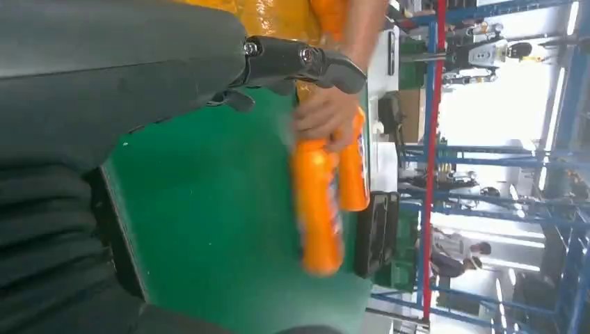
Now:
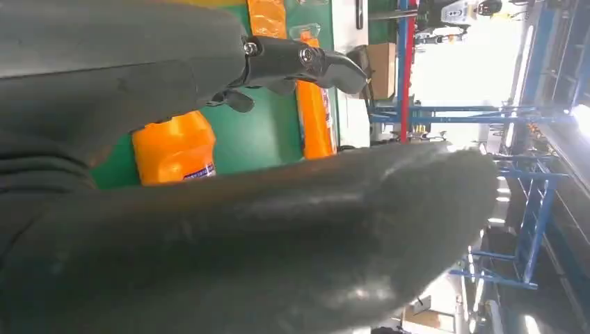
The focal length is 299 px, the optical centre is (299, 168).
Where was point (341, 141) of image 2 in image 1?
[372, 184]
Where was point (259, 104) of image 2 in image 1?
hidden
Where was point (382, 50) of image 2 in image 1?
[413, 96]
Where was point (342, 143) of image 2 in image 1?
[373, 187]
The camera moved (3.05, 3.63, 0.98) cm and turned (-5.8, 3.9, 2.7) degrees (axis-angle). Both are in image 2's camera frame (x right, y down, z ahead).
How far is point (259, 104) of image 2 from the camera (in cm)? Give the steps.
Same point in image 1: hidden, so can't triangulate
Depth ≈ 51.4 cm
